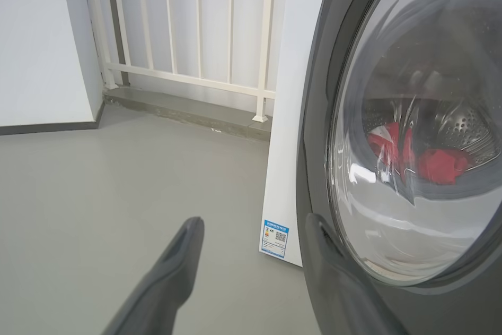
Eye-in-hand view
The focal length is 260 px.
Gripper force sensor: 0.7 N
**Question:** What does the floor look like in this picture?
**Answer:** Smooth, plain grey floor

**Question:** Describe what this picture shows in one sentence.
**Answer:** A gripper's two dark fingers reach toward a front-loading washing machine with red items inside, beside a white railing.

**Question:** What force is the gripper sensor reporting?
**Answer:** The gripper force sensor reports 0.7 N.

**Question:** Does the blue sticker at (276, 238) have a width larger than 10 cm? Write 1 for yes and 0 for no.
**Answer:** 0

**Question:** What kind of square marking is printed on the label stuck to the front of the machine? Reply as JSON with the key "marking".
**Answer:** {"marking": "QR code"}

